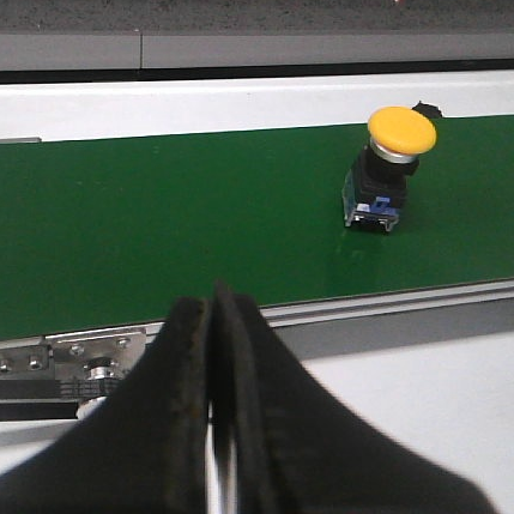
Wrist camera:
The breadth of the yellow button near x=401, y=129 is about 3.7 cm.
